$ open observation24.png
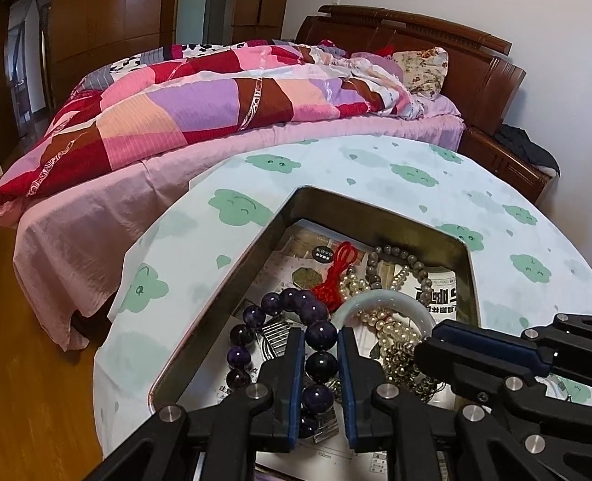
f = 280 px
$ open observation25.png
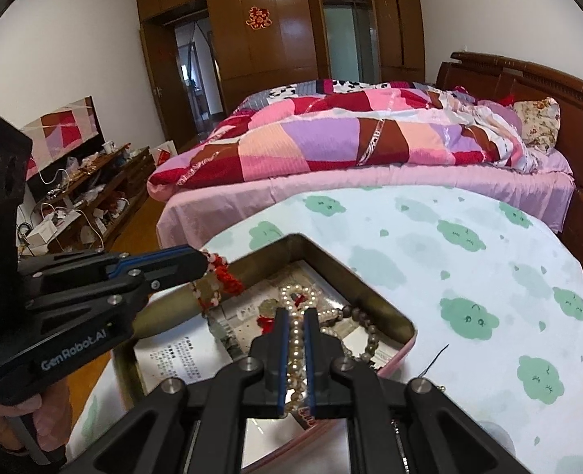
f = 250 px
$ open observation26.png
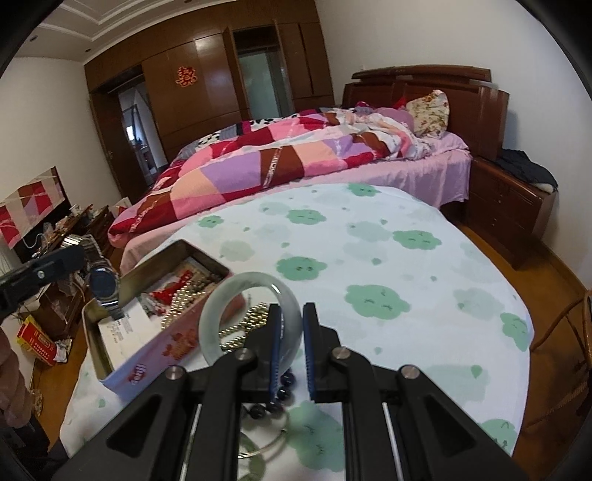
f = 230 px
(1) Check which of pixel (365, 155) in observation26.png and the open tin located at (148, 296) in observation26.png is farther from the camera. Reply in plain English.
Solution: Probably pixel (365, 155) in observation26.png.
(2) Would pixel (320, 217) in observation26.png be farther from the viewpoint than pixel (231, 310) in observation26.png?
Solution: Yes
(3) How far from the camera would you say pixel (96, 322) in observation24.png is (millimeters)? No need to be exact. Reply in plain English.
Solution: Looks like 725 millimeters.
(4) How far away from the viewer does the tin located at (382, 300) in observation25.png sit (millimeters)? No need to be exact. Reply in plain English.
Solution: Estimated at 170 millimeters.
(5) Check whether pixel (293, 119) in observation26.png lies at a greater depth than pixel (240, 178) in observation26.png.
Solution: Yes
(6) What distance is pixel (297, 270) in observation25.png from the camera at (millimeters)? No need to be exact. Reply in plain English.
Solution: Estimated at 255 millimeters.
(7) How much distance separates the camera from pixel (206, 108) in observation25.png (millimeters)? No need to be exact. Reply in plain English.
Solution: It's roughly 4113 millimeters from the lens.
